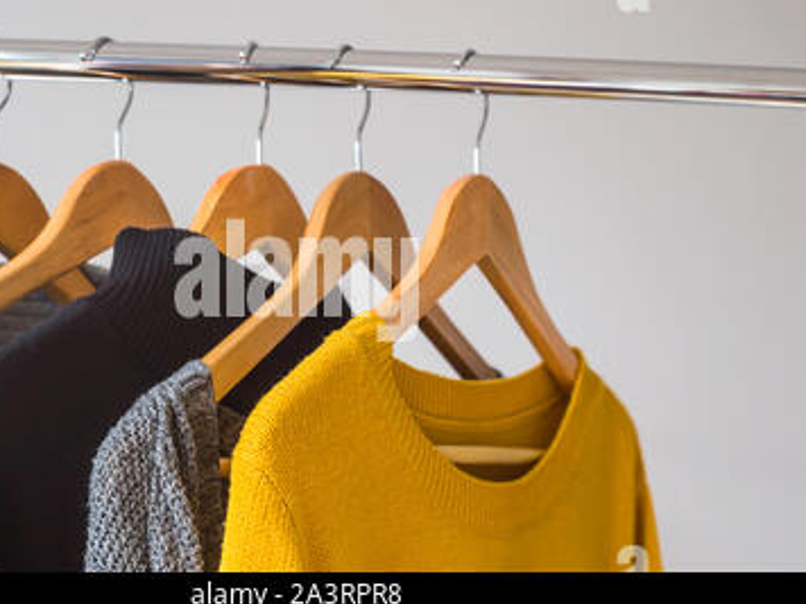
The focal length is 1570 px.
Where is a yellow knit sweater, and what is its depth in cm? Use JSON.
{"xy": [408, 494], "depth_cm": 103.2}
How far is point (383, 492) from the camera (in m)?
1.02
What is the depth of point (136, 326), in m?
1.01
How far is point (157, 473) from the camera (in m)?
0.90
